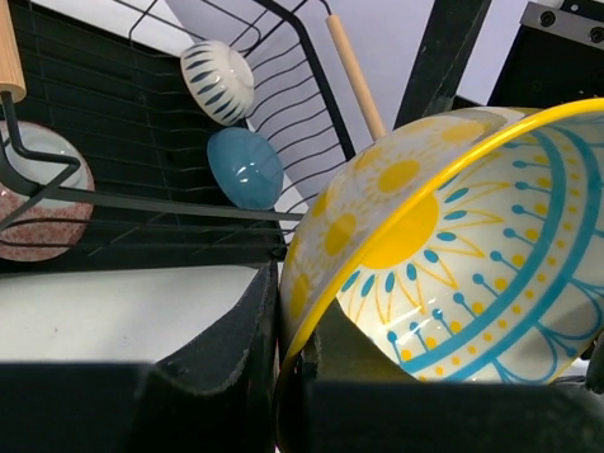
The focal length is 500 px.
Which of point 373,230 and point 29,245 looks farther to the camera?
point 29,245

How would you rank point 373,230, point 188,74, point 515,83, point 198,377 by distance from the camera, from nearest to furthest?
1. point 198,377
2. point 373,230
3. point 515,83
4. point 188,74

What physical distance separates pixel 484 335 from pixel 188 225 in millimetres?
449

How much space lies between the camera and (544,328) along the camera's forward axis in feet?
0.544

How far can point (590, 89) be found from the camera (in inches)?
7.76

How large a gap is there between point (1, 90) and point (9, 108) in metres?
0.010

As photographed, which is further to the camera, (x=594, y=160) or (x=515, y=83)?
(x=515, y=83)

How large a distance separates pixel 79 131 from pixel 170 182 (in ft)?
0.378

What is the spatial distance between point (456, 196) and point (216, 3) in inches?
28.10

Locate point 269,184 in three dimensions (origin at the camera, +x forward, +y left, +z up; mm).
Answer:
(605, 39, 51)

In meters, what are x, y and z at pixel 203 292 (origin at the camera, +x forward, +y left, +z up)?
(0.595, 0.117, -0.078)

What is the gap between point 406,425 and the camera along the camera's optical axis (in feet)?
0.102

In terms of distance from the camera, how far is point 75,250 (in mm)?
455

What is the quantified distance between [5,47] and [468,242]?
235 mm

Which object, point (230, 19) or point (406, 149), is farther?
point (230, 19)

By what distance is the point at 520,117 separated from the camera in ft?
0.310

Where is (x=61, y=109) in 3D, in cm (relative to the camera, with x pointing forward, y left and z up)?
(50.8, 24.4, 11.9)

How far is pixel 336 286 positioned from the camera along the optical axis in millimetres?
93

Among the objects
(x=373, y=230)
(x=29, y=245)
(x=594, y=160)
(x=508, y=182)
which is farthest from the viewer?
(x=29, y=245)

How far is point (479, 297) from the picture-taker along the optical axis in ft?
0.571

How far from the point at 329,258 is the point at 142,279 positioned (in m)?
0.474

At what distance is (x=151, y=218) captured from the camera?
537 millimetres

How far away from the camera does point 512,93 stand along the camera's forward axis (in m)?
0.216
